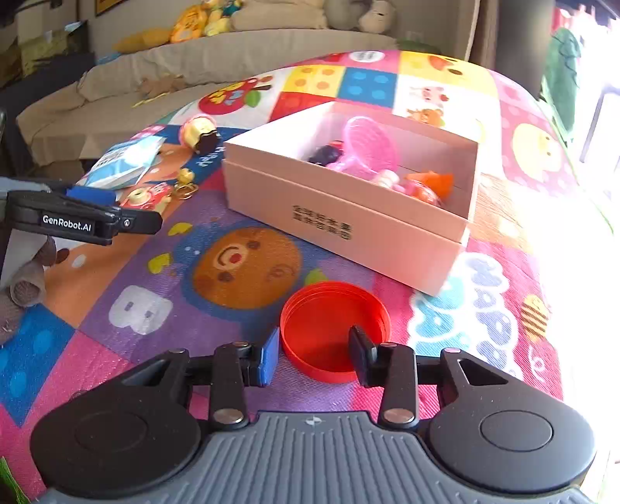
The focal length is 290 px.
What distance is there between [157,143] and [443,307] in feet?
1.301

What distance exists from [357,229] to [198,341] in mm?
131

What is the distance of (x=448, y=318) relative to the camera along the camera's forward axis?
0.615 ft

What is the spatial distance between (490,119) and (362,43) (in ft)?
2.738

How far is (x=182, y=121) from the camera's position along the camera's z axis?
0.453 metres

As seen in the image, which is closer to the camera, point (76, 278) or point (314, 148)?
point (76, 278)

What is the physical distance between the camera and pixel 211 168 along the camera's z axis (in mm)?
335

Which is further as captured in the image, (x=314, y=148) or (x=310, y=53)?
(x=310, y=53)

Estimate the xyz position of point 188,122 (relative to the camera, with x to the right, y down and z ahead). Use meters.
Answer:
(-0.171, -0.191, 0.337)

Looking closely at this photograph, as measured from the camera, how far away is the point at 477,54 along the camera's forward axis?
22.30 inches

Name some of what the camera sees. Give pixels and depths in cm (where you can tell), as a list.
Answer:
- red lid (335,330)
- pink box (349,229): 20.3 cm

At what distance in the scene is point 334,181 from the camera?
0.188 m

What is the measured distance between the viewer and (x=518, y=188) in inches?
14.33

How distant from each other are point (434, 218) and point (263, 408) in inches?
5.85

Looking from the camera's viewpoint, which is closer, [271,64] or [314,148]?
[314,148]

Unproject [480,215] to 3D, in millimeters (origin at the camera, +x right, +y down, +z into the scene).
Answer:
(189, -52, 285)

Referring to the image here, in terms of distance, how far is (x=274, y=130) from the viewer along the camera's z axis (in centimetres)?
26.7

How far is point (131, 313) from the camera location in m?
0.177
